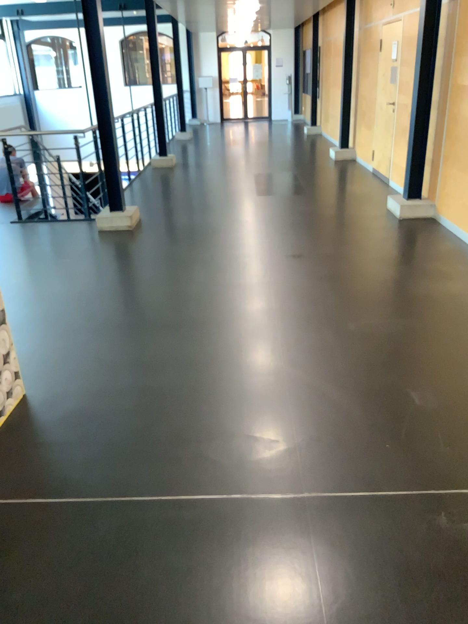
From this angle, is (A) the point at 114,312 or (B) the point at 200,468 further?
(A) the point at 114,312

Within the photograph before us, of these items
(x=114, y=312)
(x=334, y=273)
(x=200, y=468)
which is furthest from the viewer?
(x=334, y=273)

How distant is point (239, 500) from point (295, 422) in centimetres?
56

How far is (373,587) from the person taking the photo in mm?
1671

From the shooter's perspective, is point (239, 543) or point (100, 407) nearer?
point (239, 543)

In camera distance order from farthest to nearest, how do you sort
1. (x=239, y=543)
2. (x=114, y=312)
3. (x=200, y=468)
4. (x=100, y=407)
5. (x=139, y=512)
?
(x=114, y=312) → (x=100, y=407) → (x=200, y=468) → (x=139, y=512) → (x=239, y=543)

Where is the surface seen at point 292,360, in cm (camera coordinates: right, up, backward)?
(34, -32, -301)

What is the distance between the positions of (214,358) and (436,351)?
4.21ft

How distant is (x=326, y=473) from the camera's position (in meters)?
2.15

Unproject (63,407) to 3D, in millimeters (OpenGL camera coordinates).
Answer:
(-862, -518, -2662)

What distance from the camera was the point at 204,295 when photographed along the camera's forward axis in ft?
13.0

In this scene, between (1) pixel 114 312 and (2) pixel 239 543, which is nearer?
(2) pixel 239 543

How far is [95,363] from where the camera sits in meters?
3.08

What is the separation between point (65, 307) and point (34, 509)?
2028mm

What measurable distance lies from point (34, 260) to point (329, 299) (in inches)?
109

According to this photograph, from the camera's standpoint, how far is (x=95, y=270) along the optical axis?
4.54 meters

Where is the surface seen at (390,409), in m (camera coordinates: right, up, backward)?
(0.76, -0.50, -2.53)

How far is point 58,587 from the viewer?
171cm

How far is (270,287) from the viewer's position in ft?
13.2

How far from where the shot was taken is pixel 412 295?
12.5ft

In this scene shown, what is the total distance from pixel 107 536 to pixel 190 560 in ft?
1.08

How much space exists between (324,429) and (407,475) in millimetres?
429

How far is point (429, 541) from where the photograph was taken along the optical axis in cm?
182
